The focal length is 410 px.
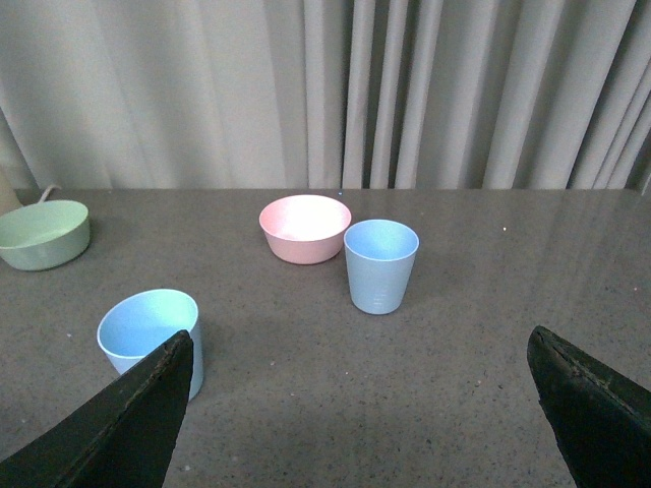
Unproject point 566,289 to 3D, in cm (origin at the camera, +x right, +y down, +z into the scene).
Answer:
(28.6, 4.8, 47.8)

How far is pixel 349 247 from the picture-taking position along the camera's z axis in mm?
405

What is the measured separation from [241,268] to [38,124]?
0.479m

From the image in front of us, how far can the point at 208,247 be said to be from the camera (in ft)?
1.849

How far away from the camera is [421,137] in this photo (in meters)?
0.653

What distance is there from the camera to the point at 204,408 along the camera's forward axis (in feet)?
1.129

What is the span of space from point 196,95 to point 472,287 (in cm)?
50.4

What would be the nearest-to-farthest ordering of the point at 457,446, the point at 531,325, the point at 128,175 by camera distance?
the point at 457,446, the point at 531,325, the point at 128,175

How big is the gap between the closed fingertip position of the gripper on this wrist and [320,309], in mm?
354

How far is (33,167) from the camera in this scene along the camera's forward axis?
729 millimetres

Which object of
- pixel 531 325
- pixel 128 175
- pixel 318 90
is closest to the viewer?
pixel 531 325

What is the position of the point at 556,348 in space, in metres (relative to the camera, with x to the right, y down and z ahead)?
(0.051, 0.022, 0.089)

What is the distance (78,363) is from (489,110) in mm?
665

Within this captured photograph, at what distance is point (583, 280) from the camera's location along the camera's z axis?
49.4 centimetres

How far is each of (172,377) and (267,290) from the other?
1.299ft

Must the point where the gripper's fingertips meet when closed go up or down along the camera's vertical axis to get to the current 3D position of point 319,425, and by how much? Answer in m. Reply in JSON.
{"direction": "down", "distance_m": 0.122}

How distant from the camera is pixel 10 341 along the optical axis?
413 mm

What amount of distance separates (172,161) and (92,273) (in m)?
0.273

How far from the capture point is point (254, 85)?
618mm

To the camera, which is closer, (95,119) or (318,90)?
(318,90)

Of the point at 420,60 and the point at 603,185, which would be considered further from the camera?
the point at 603,185

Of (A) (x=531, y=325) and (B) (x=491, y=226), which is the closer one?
(A) (x=531, y=325)

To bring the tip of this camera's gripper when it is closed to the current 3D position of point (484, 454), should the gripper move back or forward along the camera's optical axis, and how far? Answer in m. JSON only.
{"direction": "forward", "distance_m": 0.207}

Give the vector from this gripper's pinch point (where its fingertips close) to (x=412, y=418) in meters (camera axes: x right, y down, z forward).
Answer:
(0.064, 0.118, 0.234)

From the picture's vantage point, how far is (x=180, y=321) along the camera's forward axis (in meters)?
0.360

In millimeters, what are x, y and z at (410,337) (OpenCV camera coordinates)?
(86, 90, 413)

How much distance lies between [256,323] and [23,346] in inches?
9.25
